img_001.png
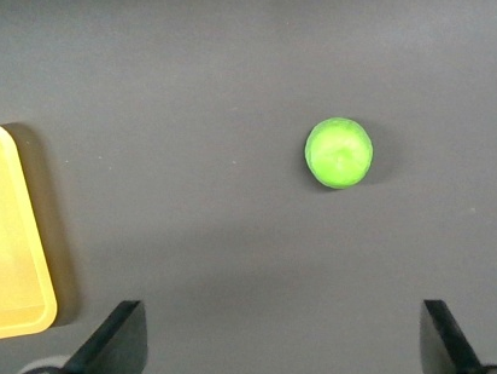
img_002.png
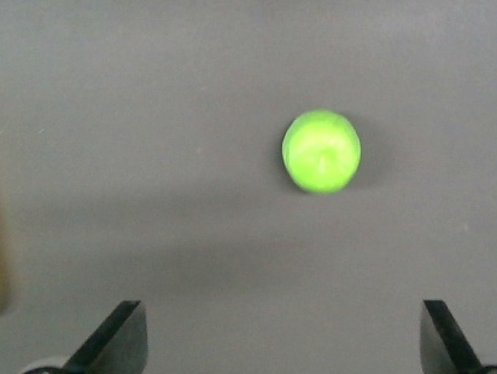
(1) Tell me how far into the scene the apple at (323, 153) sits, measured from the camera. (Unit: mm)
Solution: 415 mm.
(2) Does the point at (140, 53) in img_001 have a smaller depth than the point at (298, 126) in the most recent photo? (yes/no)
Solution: No.
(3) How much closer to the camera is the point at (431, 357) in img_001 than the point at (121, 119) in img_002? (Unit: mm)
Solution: 360 mm.
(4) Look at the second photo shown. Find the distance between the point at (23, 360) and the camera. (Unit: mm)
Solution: 580 mm.
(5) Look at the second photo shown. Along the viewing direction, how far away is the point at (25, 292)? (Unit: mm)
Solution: 558 mm.
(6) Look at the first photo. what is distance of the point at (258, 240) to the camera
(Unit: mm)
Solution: 587 mm.
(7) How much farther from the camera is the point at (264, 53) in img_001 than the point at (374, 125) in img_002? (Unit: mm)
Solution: 76 mm.
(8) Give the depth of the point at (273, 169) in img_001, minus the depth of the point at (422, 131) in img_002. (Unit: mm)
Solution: 107 mm.
